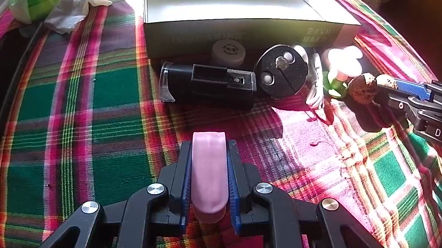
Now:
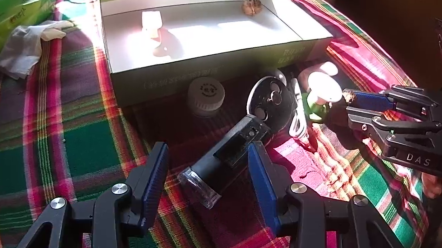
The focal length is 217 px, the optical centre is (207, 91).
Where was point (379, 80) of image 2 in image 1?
[408, 78]
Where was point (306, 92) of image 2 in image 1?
[327, 70]
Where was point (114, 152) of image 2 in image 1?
[136, 93]
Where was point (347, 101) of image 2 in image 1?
[368, 81]
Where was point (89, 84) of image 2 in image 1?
[127, 40]
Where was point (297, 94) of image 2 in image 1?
[317, 68]
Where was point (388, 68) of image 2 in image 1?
[420, 71]
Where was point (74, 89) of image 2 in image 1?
[112, 43]
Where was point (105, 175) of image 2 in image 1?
[123, 110]
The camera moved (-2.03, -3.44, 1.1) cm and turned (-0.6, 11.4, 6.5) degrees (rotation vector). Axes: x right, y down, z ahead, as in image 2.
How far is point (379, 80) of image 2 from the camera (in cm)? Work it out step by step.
Match in image 1: (408, 78)
Lens distortion: too large to triangulate
Depth ≈ 25.2 cm
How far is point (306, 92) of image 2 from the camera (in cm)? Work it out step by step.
Match in image 1: (327, 70)
Lens distortion: too large to triangulate
Depth ≈ 18.9 cm
